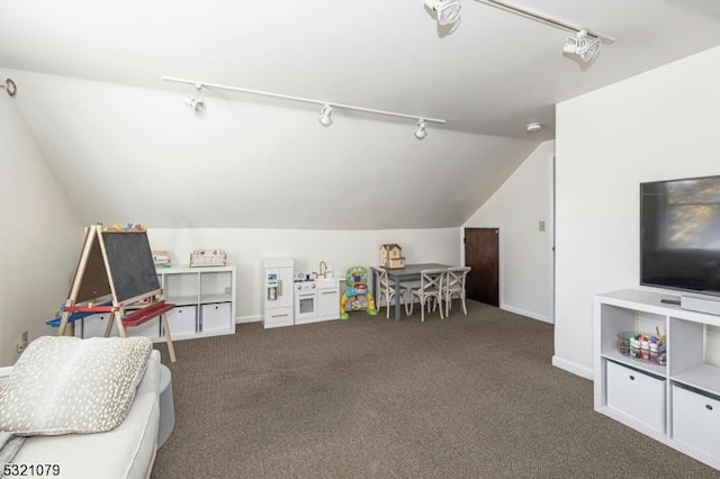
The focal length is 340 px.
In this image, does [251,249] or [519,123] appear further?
[251,249]

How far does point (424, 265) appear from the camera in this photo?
559cm

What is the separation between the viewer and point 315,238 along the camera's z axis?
205 inches

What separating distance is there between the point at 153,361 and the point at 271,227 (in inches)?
125

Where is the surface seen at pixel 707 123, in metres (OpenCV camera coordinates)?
(2.30, -0.77, 2.23)

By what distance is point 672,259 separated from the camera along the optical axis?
222 centimetres

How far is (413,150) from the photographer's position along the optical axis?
13.5 feet

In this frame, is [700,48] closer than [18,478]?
No

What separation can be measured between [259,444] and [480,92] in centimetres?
309

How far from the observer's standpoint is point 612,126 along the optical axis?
274 cm

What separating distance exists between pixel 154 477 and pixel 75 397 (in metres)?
0.77

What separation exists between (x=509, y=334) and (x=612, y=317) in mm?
1743

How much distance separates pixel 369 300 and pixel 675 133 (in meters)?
3.92

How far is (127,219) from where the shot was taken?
4.23m

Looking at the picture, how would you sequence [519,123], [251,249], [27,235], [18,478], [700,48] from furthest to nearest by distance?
[251,249], [519,123], [27,235], [700,48], [18,478]

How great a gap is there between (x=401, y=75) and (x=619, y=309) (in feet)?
7.84

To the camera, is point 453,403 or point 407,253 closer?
point 453,403

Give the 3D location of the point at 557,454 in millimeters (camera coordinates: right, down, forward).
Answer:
(1152, 1257, 1962)

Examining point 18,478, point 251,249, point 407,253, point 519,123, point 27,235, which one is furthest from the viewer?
point 407,253

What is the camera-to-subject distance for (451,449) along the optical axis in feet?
6.63

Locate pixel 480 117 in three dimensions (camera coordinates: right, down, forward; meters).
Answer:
(1.24, -1.25, 3.46)

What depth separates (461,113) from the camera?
10.9 feet

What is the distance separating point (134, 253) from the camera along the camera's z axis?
3236 mm
